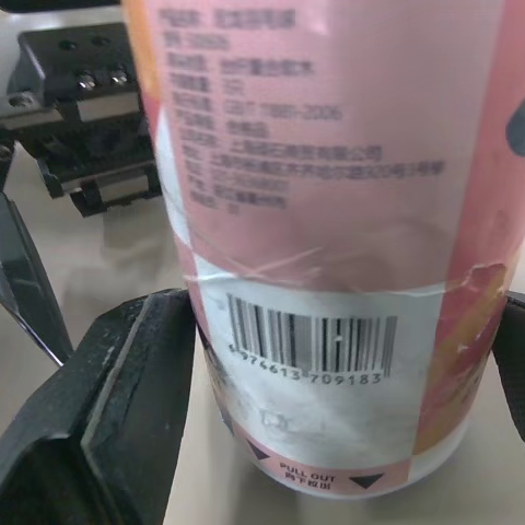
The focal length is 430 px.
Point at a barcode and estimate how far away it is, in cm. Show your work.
Location: (330, 345)
Endpoints: (232, 328), (393, 349)
Apparent span = sqrt((393 - 232)^2 + (349 - 328)^2) = 162 px
True span: about 2.4 cm
Distance = focal length * true span / apparent span = 430 * 2.4 / 162 = 6.4 cm
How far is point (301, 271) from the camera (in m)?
0.056
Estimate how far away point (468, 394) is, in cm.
8.0
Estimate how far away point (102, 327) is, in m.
0.070
